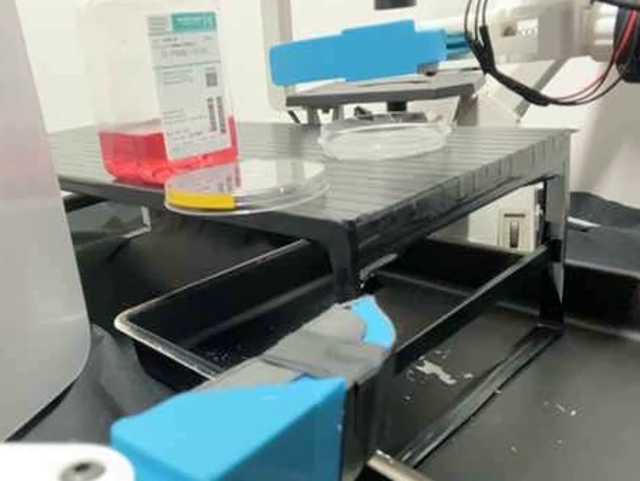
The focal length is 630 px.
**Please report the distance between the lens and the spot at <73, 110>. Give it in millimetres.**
1088 mm

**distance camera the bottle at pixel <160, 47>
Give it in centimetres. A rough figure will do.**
37 cm

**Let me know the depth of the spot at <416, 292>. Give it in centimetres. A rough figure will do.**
58 cm

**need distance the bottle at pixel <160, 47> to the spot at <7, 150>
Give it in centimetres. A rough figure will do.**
11 cm

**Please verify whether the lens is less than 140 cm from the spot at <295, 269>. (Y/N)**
Y

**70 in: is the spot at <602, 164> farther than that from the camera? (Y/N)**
N

